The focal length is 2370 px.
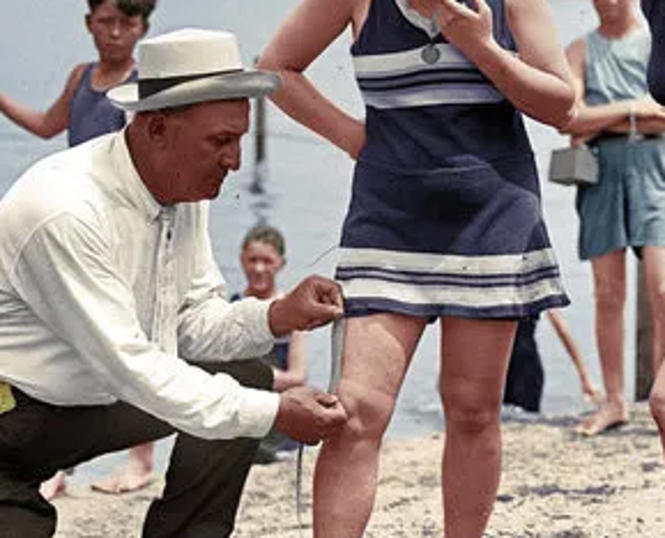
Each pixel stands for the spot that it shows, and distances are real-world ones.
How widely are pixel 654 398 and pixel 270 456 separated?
3901 mm

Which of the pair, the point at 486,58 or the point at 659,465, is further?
the point at 659,465

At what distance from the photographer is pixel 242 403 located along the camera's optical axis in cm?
492

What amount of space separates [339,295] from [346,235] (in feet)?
1.04

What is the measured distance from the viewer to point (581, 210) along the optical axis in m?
8.54

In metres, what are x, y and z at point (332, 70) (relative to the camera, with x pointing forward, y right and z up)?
(5.99, 0.00, 0.50)

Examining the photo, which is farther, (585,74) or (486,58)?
(585,74)

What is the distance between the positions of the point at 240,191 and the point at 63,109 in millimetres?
18196

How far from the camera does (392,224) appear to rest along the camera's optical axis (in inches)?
210

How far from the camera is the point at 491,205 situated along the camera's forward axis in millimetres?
5307

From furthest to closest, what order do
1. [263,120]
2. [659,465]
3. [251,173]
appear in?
1. [251,173]
2. [263,120]
3. [659,465]

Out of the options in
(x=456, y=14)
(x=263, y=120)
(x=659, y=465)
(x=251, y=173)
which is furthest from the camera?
(x=251, y=173)

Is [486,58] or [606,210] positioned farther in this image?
[606,210]

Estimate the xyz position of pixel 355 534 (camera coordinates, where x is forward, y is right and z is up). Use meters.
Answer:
(5.40, 0.05, -0.60)

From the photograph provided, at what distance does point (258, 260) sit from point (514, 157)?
122 inches

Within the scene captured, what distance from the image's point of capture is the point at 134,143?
5096mm

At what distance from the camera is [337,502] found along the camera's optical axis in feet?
17.5

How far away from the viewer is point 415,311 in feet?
17.3

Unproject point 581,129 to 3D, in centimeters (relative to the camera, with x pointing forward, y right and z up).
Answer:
(829, 87, 49)

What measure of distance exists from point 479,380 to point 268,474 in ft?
9.80

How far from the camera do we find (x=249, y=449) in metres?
5.63

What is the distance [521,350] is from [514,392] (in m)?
0.16

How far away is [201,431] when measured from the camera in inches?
196
